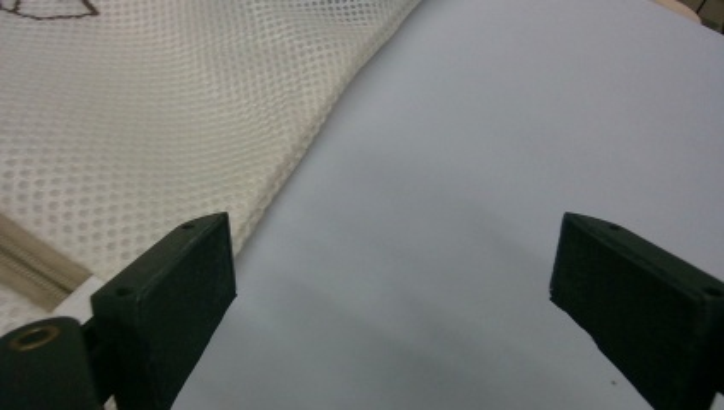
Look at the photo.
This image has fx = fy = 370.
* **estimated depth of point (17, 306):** 91 mm.
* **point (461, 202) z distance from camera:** 151 mm.
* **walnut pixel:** No walnut in this image.
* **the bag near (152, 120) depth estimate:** 138 mm.
